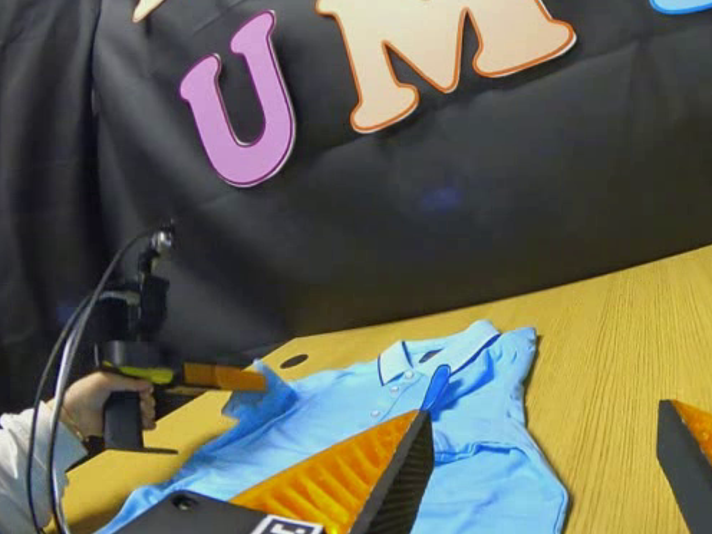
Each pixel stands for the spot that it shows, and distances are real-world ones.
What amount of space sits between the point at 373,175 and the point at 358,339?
0.299 metres

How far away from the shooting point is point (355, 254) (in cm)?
77.2

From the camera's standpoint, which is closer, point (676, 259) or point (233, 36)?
point (676, 259)

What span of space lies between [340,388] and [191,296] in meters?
0.553

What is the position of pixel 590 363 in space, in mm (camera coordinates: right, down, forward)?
(203, 105, 368)

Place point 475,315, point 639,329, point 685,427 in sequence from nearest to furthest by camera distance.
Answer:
point 685,427 → point 639,329 → point 475,315

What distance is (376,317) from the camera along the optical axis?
81.1cm

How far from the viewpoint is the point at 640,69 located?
0.456m

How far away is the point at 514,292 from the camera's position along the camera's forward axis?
67.0 centimetres

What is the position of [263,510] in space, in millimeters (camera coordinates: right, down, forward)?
(-30, 67, 98)

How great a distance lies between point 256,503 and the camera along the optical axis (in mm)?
102

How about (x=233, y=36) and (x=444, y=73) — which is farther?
(x=233, y=36)

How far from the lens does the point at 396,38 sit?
61.0cm

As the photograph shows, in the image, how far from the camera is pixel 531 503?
0.235 metres

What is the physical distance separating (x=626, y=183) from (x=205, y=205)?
75.4 centimetres

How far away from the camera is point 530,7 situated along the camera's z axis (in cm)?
50.5

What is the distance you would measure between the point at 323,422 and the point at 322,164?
17.70 inches

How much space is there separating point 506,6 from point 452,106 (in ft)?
0.604

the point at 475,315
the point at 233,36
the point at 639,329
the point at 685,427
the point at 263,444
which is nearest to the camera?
the point at 685,427

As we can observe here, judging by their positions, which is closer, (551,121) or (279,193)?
(551,121)

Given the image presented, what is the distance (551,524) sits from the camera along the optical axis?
20.8 centimetres

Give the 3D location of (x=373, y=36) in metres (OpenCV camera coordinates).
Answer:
(0.000, -0.389, 0.626)

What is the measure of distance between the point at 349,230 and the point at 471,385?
40.5 cm
